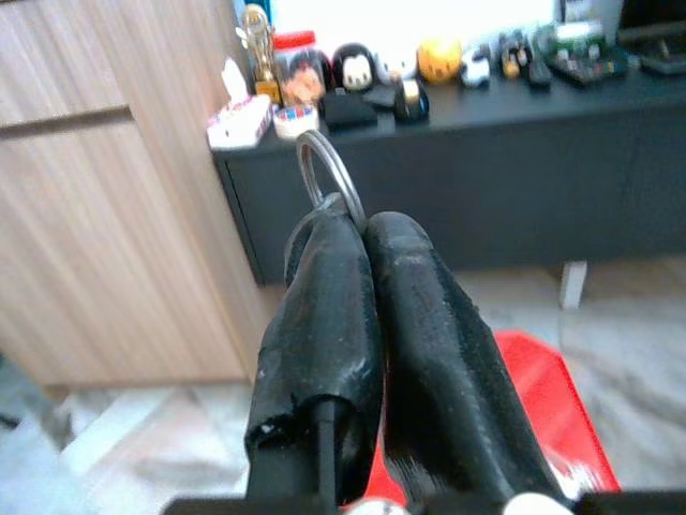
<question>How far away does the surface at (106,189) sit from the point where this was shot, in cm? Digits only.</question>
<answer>69.7</answer>
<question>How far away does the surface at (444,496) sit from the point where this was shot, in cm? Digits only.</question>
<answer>6.0</answer>
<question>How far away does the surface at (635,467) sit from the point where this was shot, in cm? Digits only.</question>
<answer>78.9</answer>
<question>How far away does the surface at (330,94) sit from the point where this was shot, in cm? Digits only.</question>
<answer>91.1</answer>
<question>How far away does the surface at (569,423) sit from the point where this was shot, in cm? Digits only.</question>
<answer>41.9</answer>
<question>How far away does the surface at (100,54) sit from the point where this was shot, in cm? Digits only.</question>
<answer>56.9</answer>
